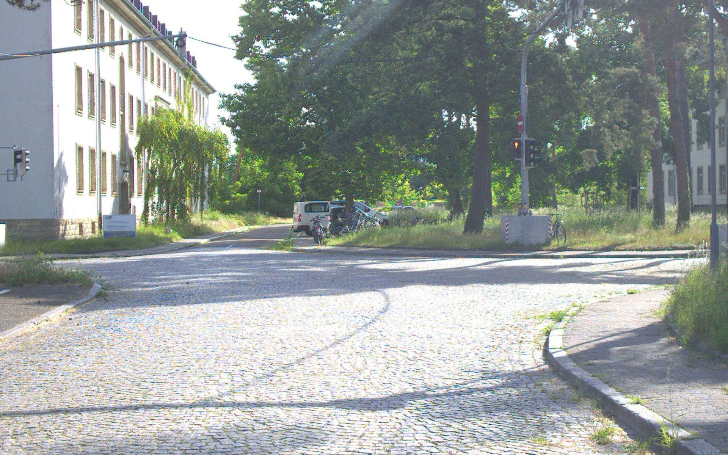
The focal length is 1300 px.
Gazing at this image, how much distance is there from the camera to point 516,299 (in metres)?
21.1

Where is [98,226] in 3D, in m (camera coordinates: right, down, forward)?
(-11.77, 0.15, 58.06)

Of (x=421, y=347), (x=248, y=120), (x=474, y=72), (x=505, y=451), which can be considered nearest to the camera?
(x=505, y=451)

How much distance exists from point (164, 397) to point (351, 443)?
2370mm

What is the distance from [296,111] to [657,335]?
45562 millimetres

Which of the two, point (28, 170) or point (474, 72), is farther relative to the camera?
point (474, 72)

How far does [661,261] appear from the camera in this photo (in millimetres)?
32835

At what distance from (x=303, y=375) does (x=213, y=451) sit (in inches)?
147

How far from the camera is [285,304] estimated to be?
780 inches

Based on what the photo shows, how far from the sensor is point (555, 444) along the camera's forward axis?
28.1 ft

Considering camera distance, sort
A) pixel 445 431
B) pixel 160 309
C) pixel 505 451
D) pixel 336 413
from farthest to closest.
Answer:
pixel 160 309 > pixel 336 413 > pixel 445 431 > pixel 505 451

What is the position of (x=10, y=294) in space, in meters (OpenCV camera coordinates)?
(-5.90, 1.20, 21.86)

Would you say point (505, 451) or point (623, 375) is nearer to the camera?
point (505, 451)

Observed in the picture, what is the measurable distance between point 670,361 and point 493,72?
37220mm

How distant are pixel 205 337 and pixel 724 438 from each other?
833cm

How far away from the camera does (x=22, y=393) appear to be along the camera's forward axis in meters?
10.9

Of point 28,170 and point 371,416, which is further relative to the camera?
point 28,170

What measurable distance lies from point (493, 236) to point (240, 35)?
19654mm

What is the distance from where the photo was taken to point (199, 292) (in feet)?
75.8

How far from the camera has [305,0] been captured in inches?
2417

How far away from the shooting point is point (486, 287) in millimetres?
23973

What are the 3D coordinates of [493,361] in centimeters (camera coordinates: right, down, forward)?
(133, 139, 1309)

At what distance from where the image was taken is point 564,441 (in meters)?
8.67
